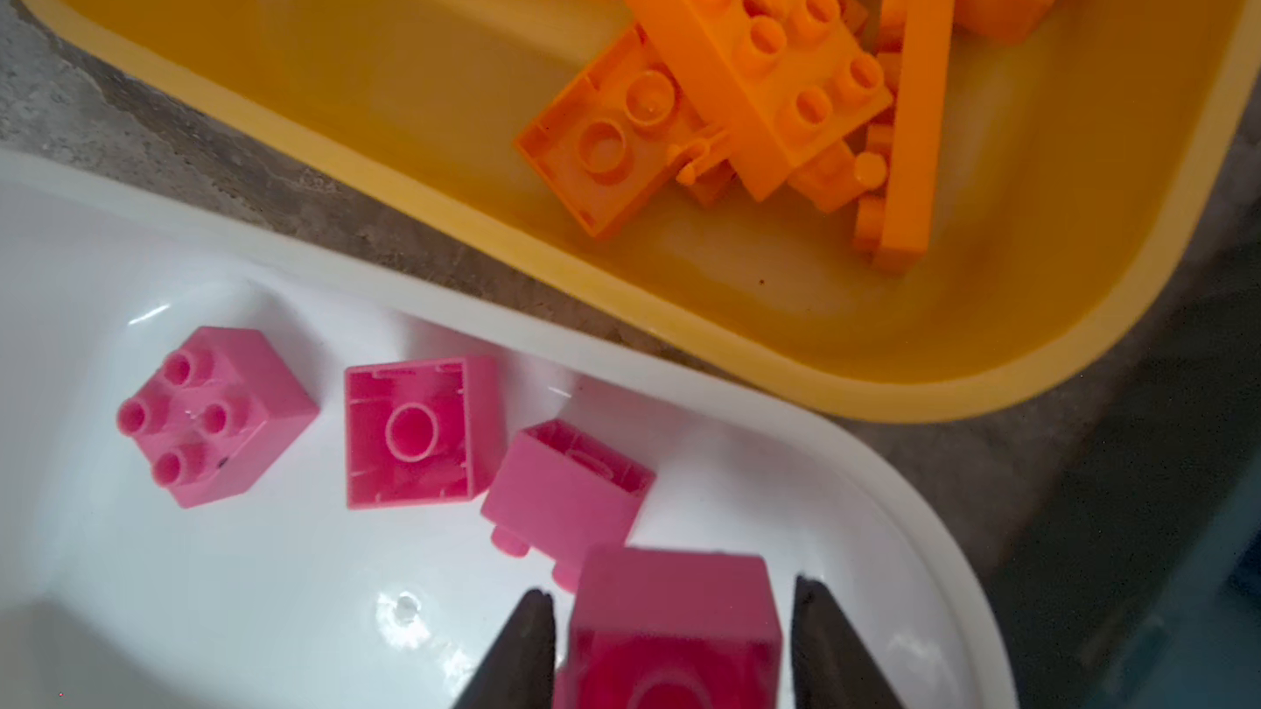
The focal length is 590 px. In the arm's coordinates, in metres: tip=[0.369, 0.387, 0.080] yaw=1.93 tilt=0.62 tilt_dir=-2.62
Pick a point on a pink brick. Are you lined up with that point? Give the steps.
Pink brick: pixel (674, 670)
Going straight down, the gripper lands at: (655, 621)
Offset right in the picture ≈ 0.004 m
Offset up in the picture ≈ 0.000 m
Picture right, in the arm's axes = (cos(yaw), sin(yaw)) = (cos(1.93), sin(1.93)) = (-0.352, 0.936)
Picture up, in the arm's axes = (-sin(yaw), cos(yaw)) = (-0.936, -0.352)
Move = offset right × picture right + offset up × picture up = 0.004 × (-0.352, 0.936) + 0.000 × (-0.936, -0.352) = (-0.001, 0.004) m
Goal = tip + move = (0.369, 0.387) + (-0.001, 0.004) = (0.368, 0.391) m
Distance to move = √((-0.001)² + 0.004²) = 0.004 m
Lined up (within 0.02 m)? 0.004 < 0.02, so yes
